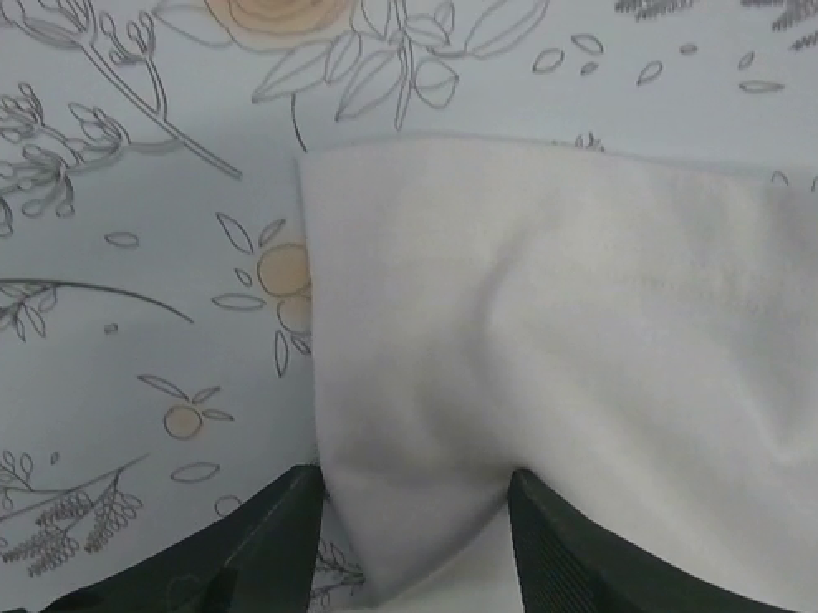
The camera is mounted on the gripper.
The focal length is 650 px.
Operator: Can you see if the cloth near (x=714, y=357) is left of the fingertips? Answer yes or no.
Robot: No.
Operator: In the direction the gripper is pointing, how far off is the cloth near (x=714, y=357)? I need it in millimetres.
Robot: It's 22 millimetres.
